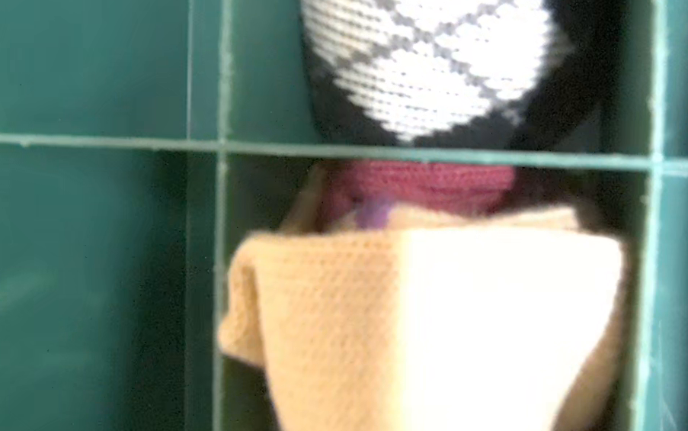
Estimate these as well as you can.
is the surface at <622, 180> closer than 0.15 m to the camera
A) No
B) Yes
B) Yes
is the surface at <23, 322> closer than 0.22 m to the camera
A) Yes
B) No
A) Yes
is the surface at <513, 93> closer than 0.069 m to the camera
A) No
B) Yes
A) No
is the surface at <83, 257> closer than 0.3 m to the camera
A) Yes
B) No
A) Yes
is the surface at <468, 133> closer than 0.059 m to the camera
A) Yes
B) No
B) No
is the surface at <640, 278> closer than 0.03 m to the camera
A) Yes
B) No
B) No
